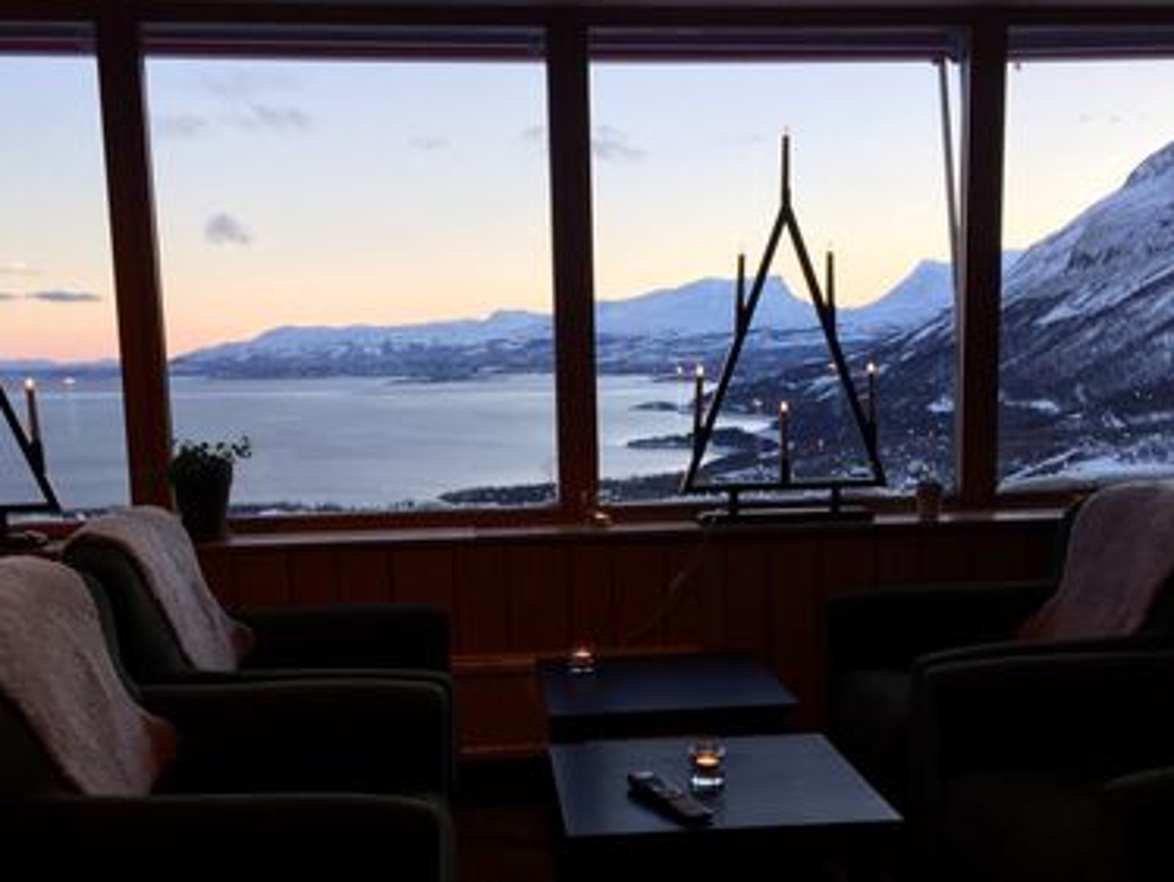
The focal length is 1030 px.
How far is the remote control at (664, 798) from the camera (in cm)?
184.5
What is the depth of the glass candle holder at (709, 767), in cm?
194.5
